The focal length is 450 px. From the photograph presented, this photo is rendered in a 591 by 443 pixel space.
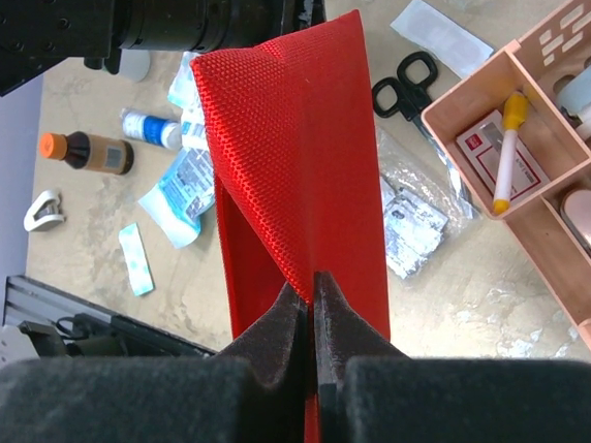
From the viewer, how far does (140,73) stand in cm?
56.4

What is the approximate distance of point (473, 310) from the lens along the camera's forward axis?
34.9 centimetres

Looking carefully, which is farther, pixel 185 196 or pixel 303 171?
pixel 185 196

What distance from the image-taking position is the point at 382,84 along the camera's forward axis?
0.393 meters

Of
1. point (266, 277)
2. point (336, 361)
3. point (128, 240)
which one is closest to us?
point (336, 361)

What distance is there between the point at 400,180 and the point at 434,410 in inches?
14.30

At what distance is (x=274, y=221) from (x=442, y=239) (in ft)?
0.920

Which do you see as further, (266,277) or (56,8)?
(56,8)

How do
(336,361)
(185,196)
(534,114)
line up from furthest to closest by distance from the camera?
1. (185,196)
2. (534,114)
3. (336,361)

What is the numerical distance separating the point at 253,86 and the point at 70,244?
24.84 inches

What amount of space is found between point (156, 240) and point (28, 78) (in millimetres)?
336

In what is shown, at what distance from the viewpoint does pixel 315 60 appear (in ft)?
0.437

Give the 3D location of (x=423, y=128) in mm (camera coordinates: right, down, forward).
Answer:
(106, -77, 370)

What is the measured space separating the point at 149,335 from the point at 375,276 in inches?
17.25

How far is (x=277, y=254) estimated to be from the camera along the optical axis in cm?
10.8

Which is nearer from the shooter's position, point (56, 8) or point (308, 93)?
point (308, 93)

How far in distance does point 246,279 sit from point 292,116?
64mm

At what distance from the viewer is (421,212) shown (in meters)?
0.368

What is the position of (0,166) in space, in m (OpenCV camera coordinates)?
(-0.445, -0.082, 0.696)

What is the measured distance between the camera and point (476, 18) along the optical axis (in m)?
0.354

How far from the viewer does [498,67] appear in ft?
0.909

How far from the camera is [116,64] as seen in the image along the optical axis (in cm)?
26.3

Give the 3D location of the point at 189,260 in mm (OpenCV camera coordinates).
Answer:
(-121, 45, 521)
